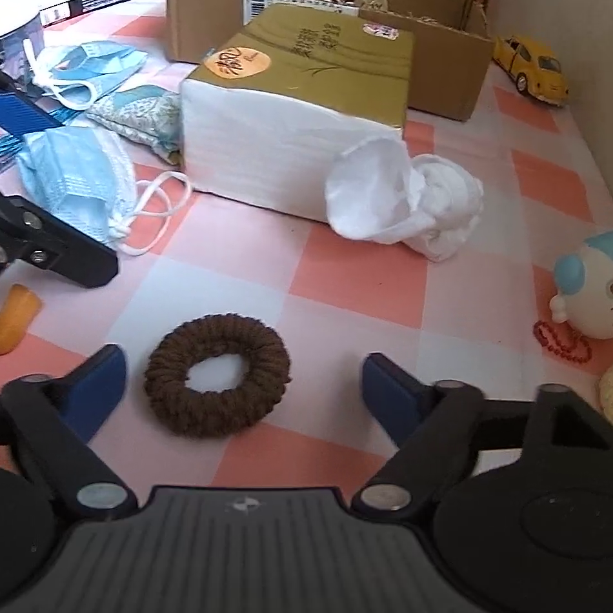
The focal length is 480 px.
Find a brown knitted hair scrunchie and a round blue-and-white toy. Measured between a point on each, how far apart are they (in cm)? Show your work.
Brown knitted hair scrunchie: at (191, 413), depth ≈ 13.9 cm
Round blue-and-white toy: at (608, 282), depth ≈ 15.4 cm
Gap across the image ≈ 16.6 cm
Depth gap = 15.4 - 13.9 = 1.5 cm
Total distance = √(gap across the image² + depth gap²) = √(16.6² + 1.5²) = 16.7 cm
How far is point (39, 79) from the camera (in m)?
0.26
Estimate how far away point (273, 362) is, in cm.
15.2
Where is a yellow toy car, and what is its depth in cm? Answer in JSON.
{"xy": [532, 66], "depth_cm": 34.8}
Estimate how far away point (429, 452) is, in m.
0.07
